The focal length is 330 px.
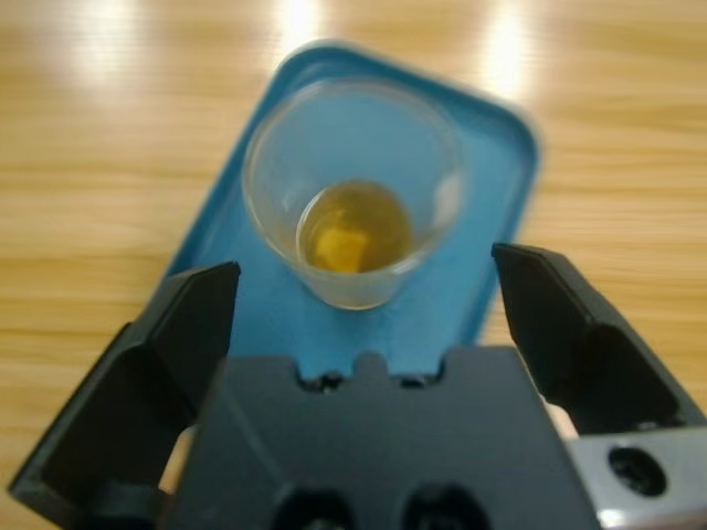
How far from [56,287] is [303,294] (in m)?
0.14

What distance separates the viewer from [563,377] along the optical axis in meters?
0.08

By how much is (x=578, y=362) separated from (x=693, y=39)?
32.2 cm

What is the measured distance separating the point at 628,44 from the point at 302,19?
230mm

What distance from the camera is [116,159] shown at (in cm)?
20.1

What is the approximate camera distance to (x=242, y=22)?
221mm

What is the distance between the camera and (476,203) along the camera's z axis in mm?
198

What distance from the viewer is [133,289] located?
186mm

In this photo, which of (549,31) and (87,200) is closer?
(87,200)

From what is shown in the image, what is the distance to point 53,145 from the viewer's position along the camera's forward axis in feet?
0.66

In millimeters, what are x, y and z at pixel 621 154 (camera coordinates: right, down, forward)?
(167, -85, 208)

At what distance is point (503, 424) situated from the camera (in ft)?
0.15

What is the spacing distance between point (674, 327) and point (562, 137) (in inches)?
5.22

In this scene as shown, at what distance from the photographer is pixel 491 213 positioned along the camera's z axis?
197 millimetres

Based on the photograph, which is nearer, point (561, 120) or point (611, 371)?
point (611, 371)

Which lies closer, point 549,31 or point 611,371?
point 611,371

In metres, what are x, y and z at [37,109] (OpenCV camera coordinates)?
(-0.213, -0.116, 0.207)

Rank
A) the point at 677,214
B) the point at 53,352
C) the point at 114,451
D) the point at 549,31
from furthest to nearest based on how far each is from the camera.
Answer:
the point at 549,31
the point at 677,214
the point at 53,352
the point at 114,451

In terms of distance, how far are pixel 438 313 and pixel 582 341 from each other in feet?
0.37

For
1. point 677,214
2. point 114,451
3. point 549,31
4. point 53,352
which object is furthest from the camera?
point 549,31

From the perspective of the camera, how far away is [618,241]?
0.20m

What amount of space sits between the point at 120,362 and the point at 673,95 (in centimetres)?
33.9

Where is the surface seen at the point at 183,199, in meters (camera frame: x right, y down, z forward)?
(-0.106, -0.052, 0.197)
